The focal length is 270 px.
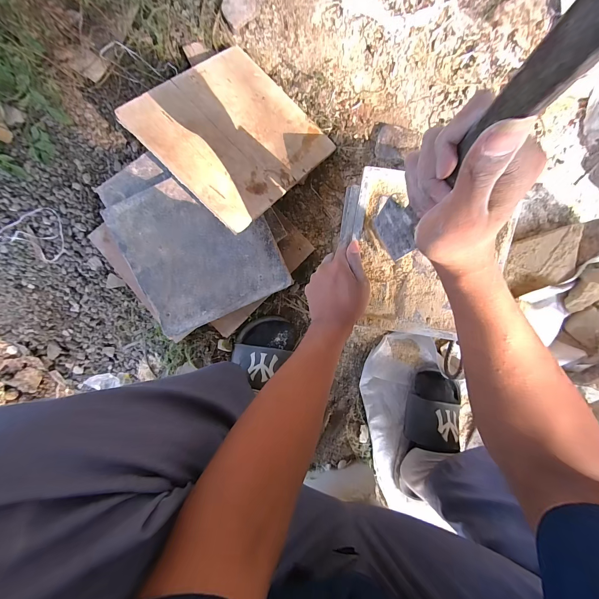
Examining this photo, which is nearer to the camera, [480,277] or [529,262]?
[480,277]

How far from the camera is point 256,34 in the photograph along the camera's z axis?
470 mm

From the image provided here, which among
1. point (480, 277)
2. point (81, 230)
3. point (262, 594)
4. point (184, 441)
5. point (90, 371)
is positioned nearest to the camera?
point (262, 594)

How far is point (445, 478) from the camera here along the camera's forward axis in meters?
0.460

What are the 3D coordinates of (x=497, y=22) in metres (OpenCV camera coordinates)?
(0.329, -0.462, 0.450)

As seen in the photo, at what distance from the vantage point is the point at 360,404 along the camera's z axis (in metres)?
0.567

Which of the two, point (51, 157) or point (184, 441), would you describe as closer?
point (184, 441)

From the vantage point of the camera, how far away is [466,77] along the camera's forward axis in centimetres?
47.2

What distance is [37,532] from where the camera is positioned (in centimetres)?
13.3

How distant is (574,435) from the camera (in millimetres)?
224

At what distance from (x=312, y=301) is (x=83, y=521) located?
0.317 metres

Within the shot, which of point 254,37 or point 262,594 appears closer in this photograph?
point 262,594

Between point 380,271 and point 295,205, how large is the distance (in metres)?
0.219

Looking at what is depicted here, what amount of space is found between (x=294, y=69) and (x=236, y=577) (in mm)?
662

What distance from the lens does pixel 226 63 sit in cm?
44.9

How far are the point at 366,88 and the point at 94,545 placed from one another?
654 millimetres

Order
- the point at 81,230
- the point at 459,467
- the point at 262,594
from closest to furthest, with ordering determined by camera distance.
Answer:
the point at 262,594, the point at 459,467, the point at 81,230

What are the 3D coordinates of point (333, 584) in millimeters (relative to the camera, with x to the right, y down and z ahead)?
(34, 280, 265)

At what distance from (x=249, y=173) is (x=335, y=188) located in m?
0.171

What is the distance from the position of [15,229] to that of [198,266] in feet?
1.230

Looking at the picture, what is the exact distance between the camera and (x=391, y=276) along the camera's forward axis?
15.99 inches

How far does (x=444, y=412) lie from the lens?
1.639 ft

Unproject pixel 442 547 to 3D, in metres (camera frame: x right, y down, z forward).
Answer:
(0.190, 0.329, 0.359)
